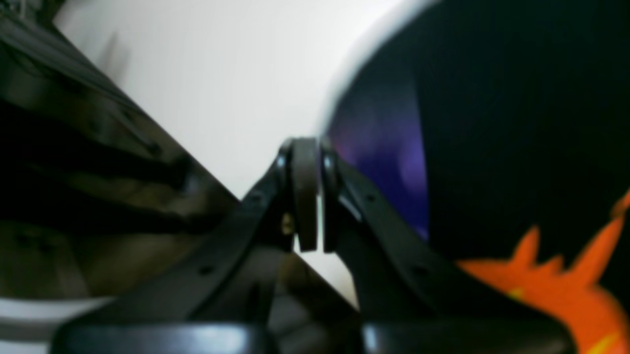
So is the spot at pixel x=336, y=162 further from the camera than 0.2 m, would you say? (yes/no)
No.
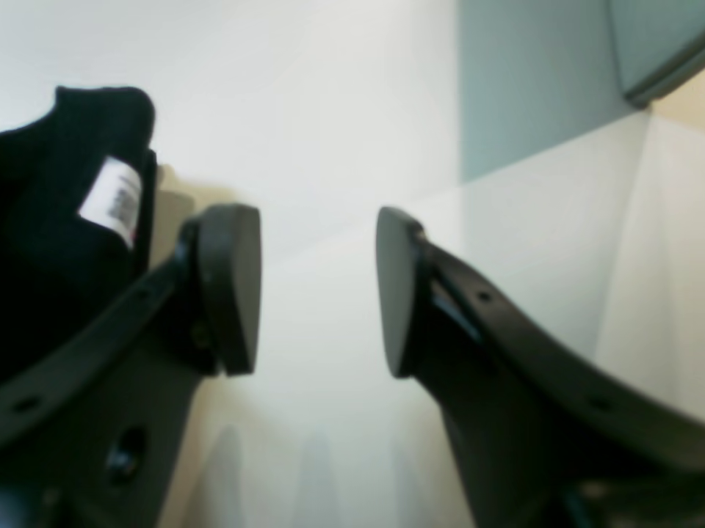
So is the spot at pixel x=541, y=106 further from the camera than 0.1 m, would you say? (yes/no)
Yes.
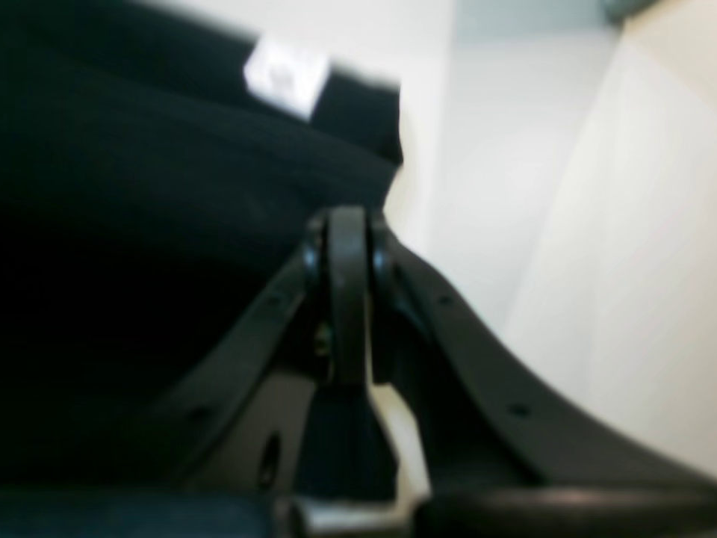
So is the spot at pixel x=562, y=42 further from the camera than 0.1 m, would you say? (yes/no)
Yes.
